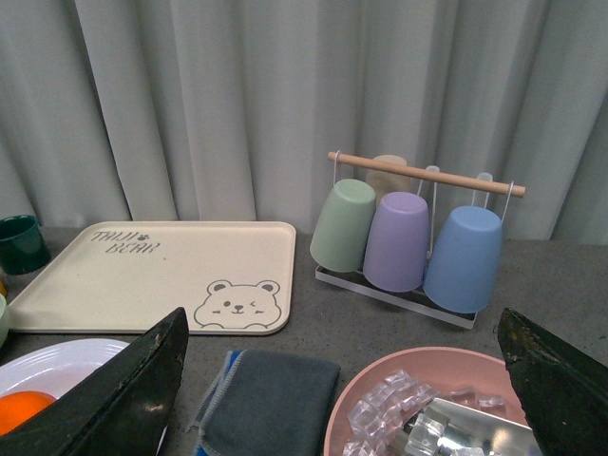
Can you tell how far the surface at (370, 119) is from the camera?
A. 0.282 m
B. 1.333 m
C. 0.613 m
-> C. 0.613 m
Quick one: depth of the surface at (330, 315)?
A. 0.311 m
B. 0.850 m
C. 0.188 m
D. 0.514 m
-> D. 0.514 m
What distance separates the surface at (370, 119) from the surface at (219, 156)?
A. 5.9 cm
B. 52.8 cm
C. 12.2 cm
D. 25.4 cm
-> D. 25.4 cm
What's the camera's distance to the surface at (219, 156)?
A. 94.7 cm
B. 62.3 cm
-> B. 62.3 cm
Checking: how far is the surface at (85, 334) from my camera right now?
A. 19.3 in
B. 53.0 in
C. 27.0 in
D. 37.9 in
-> A. 19.3 in
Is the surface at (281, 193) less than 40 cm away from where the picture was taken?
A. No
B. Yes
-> A. No
